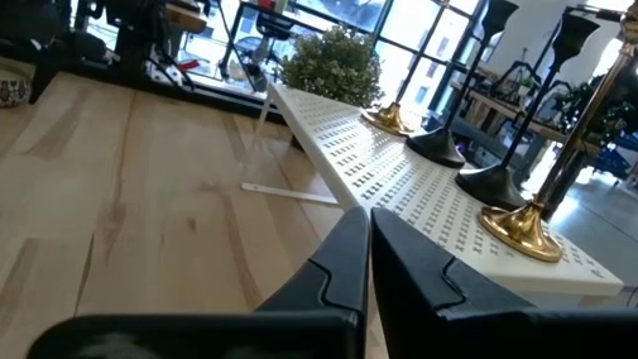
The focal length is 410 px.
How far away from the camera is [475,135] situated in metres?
2.561

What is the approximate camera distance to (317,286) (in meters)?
0.067

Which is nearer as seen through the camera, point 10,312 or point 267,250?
point 10,312

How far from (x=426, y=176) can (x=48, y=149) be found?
0.379 meters

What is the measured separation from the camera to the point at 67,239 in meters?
0.334

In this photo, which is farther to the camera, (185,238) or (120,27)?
(120,27)

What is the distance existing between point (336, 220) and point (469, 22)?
3730mm

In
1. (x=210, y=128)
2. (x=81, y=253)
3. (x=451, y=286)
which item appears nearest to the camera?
(x=451, y=286)

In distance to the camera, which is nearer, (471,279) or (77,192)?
(471,279)

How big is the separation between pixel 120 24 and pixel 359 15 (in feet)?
10.809

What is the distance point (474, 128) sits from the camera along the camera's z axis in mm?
2657

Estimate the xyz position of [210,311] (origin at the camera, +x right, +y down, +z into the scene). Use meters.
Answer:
(-0.082, 0.100, 0.322)

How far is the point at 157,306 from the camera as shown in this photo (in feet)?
1.012

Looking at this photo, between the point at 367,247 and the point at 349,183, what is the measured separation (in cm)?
20.1

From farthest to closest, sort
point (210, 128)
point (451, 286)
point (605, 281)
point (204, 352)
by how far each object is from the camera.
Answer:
point (210, 128), point (605, 281), point (451, 286), point (204, 352)

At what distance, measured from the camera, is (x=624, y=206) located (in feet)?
10.957

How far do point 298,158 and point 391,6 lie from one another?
3.394m

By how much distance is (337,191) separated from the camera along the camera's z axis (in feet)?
0.922

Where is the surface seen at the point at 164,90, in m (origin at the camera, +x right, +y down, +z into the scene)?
(-0.251, -0.146, 0.680)

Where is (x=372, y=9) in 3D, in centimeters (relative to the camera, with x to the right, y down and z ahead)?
(47.8, -152.2, 361.8)

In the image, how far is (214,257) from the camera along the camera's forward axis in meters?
0.379

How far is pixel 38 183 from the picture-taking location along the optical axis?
0.379m

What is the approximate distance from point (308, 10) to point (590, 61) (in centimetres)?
244.7
